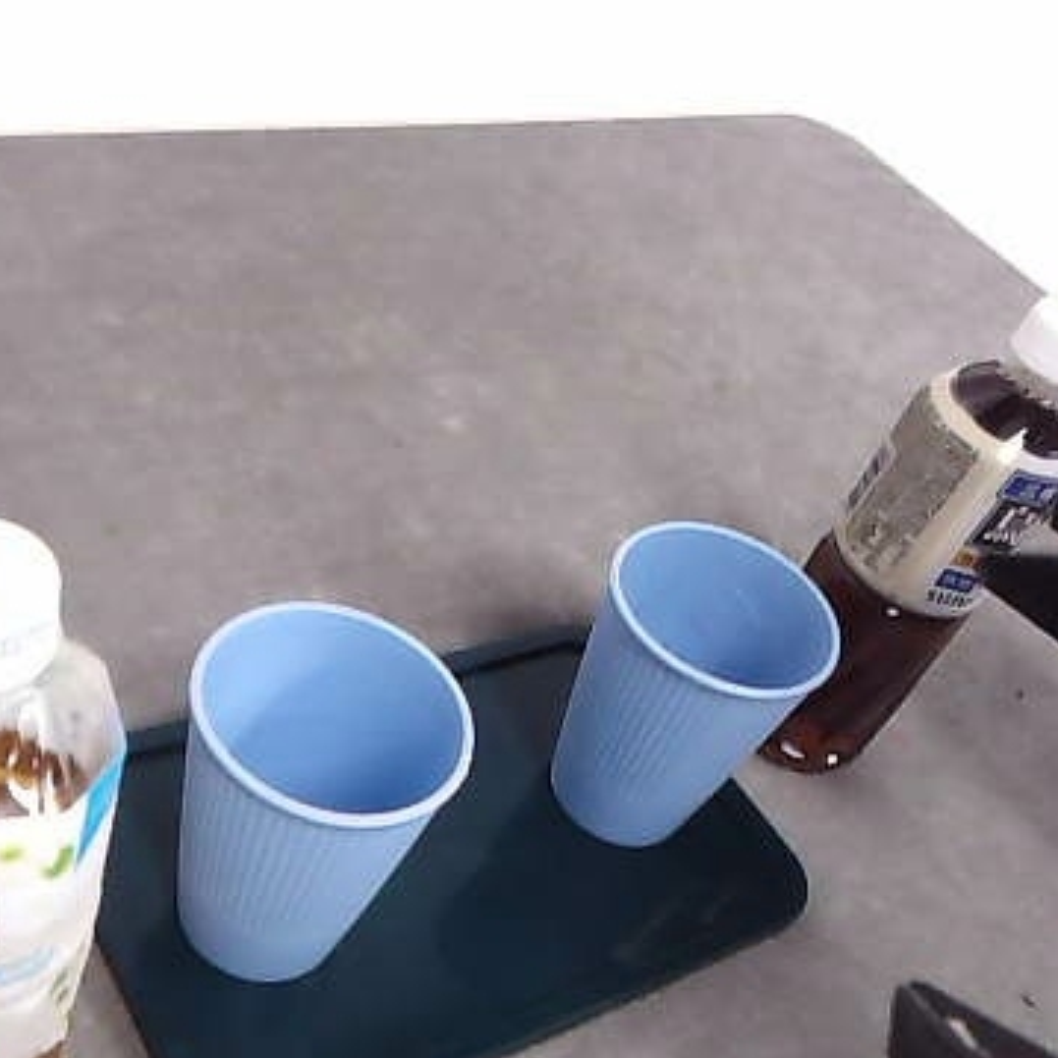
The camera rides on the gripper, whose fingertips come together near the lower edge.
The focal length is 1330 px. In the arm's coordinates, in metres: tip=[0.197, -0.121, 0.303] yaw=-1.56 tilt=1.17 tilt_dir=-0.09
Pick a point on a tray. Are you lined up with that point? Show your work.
Tray: at (517, 926)
Spot straight below the gripper: below the picture
Error right in the picture ≈ 0.105 m
Error up in the picture ≈ 0.229 m
Picture right, in the arm's axes = (cos(yaw), sin(yaw)) = (cos(-1.56), sin(-1.56)) = (0.011, -1.000)
Picture up, in the arm's axes = (-sin(yaw), cos(yaw)) = (1.000, 0.011)
Move = error right × picture right + error up × picture up = 0.105 × (0.011, -1.000) + 0.229 × (1.000, 0.011) = (0.230, -0.102) m
New position = tip + move = (0.197, -0.121) + (0.230, -0.102) = (0.427, -0.223) m
Length of the move = √(0.230² + (-0.102)²) = 0.252 m
Lined up (within 0.02 m)? 0.252 ≥ 0.02, so no
